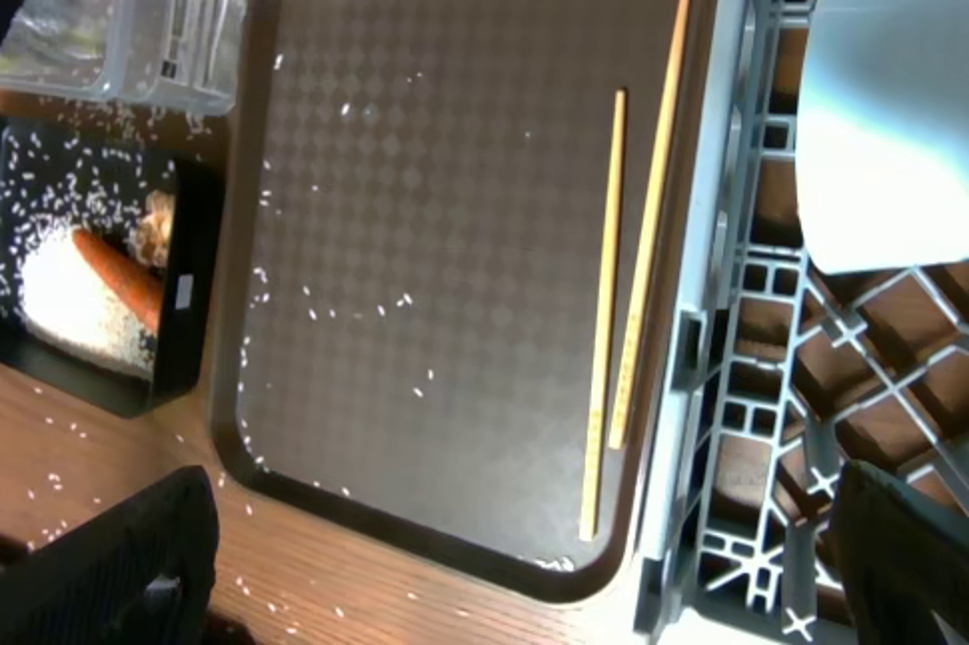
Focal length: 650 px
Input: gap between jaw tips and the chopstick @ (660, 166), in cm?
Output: 26.0cm
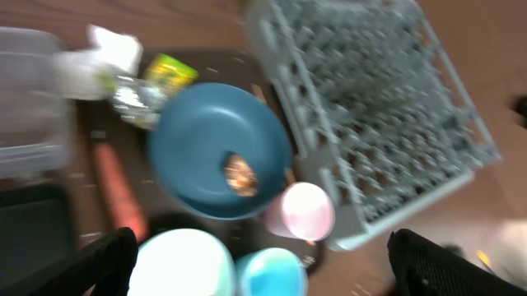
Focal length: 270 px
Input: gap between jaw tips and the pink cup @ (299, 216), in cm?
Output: 26.6cm
